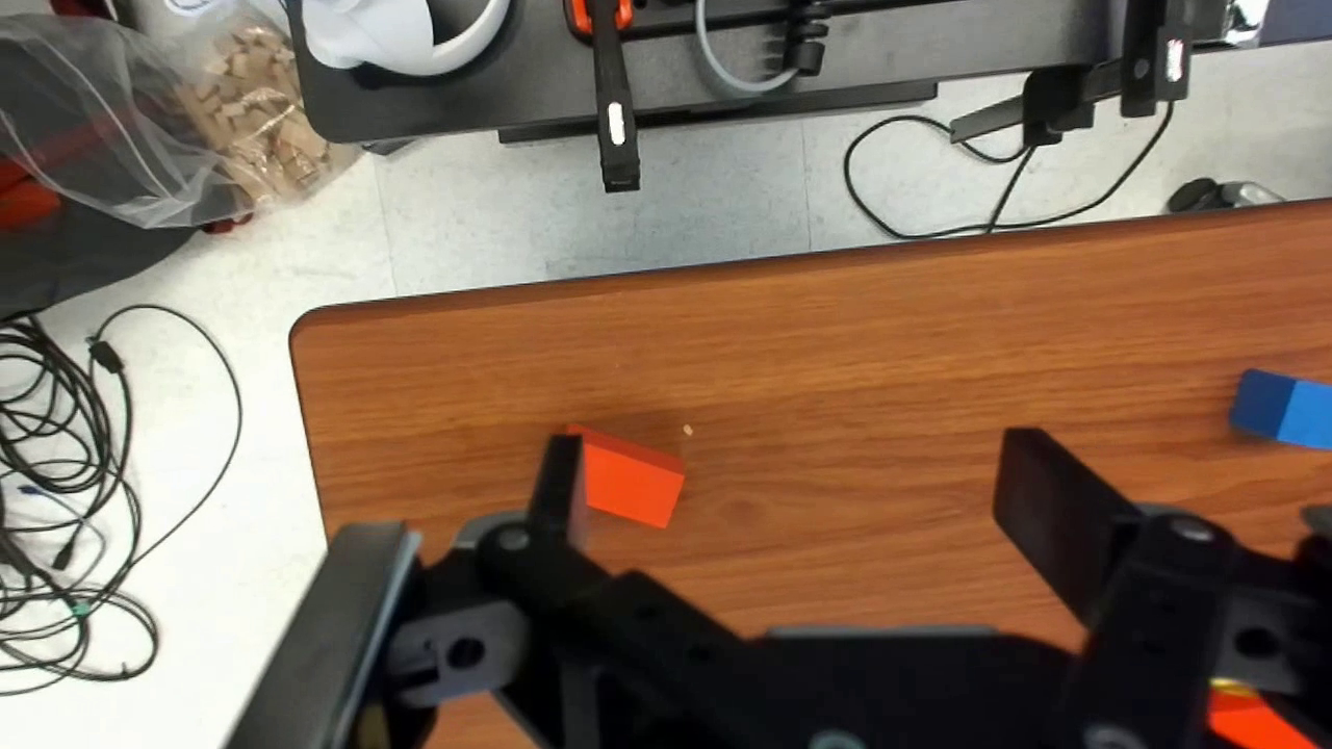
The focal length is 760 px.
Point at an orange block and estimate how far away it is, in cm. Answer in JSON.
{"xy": [631, 474], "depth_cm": 35.5}
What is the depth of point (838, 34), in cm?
39.3
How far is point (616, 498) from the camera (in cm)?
35.7
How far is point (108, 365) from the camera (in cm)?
113.6
